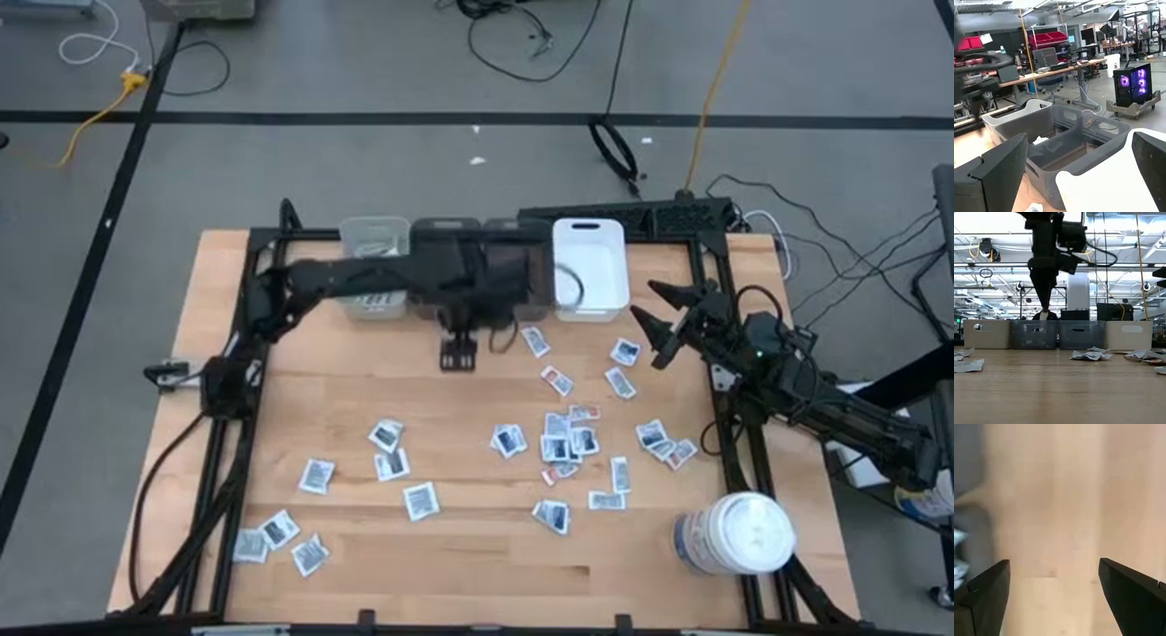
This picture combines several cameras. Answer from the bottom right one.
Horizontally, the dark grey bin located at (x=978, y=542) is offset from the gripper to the left.
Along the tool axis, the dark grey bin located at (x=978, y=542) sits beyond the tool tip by 11.0 cm.
